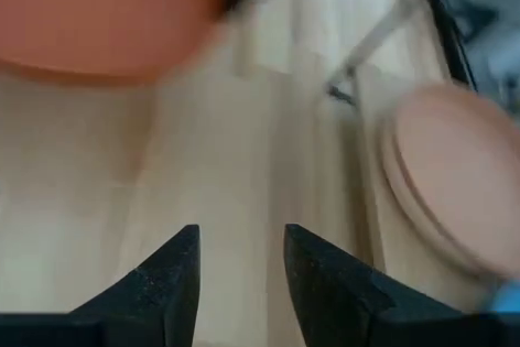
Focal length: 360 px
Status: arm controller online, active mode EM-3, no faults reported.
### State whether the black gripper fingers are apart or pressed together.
Apart.

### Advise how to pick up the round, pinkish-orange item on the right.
Grip it gently by its rim and keep it level as you lift.

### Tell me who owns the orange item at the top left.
Can't tell from the photo.

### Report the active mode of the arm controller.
The arm controller's active mode is EM-3.

### How far away from the fingertips is the orange plate at 61,25?
roughly 18.5 centimetres

